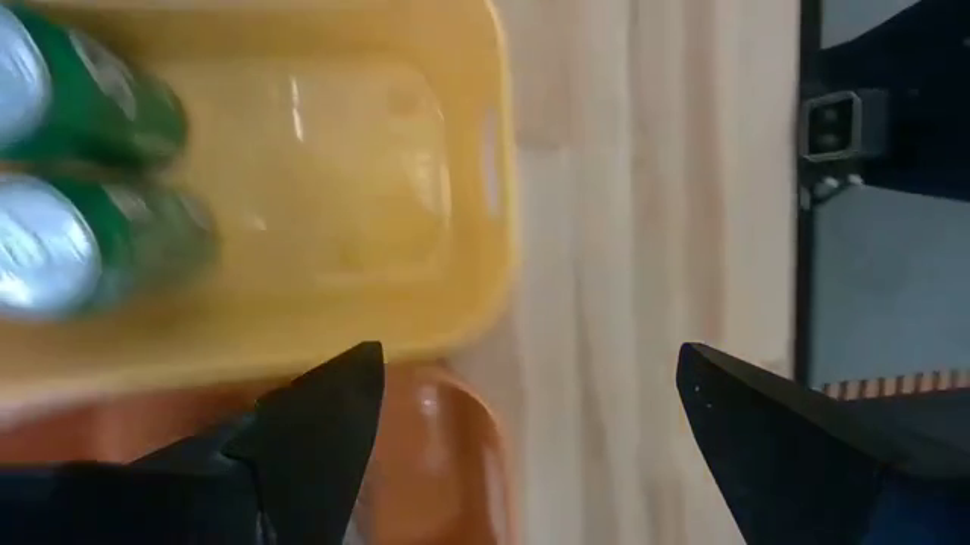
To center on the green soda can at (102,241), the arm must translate left.
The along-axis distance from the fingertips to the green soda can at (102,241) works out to 10.2cm.
